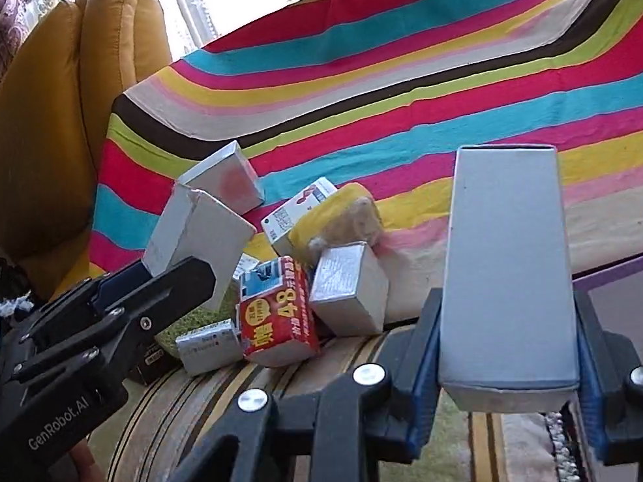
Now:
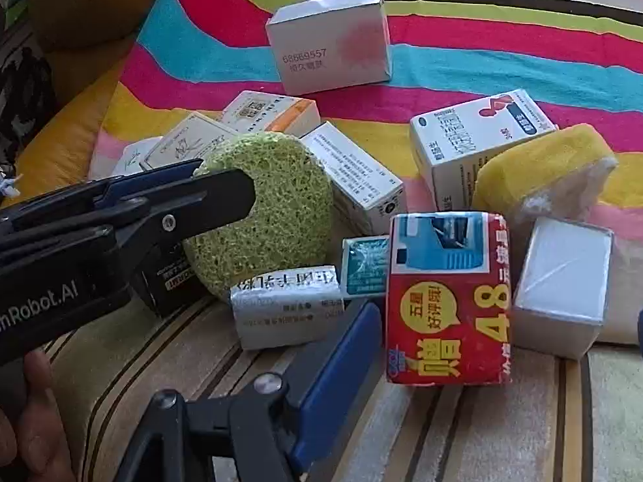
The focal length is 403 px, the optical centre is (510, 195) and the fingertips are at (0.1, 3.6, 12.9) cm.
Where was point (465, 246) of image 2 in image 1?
[271, 276]
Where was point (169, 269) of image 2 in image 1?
[147, 353]
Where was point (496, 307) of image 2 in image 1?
[287, 300]
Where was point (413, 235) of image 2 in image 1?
[248, 280]
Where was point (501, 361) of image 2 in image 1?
[291, 326]
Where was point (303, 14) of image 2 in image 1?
[194, 175]
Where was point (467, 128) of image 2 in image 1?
[289, 214]
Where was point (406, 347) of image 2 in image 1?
[249, 335]
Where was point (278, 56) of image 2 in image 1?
[189, 210]
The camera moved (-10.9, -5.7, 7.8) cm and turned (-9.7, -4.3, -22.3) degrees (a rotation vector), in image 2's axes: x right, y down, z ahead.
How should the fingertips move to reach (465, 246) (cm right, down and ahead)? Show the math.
Same point in image 1: (271, 276)
Lens distortion: too large to triangulate
Depth ≈ 13.2 cm
Right of the camera = (x - centre x) · depth / focal length = (465 - 510) · 13.2 / 403 = -1.5 cm
Down from the camera = (y - centre y) · depth / focal length = (246 - 195) · 13.2 / 403 = 1.7 cm
From the fingertips = (right, down, depth) - fingertips = (-1.5, 1.7, 13.2) - (0.1, 3.6, 12.9) = (-1.6, -1.9, 0.3) cm
Between the fingers? no
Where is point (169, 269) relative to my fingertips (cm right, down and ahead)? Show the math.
Same point in image 1: (147, 353)
Lens distortion: too large to triangulate
Depth ≈ 12.5 cm
Right of the camera ≈ -14.8 cm
Down from the camera ≈ 3.2 cm
From the fingertips = (right, down, depth) - fingertips = (-14.8, 3.2, 12.5) - (0.1, 3.6, 12.9) = (-14.9, -0.4, -0.4) cm
Between the fingers? no
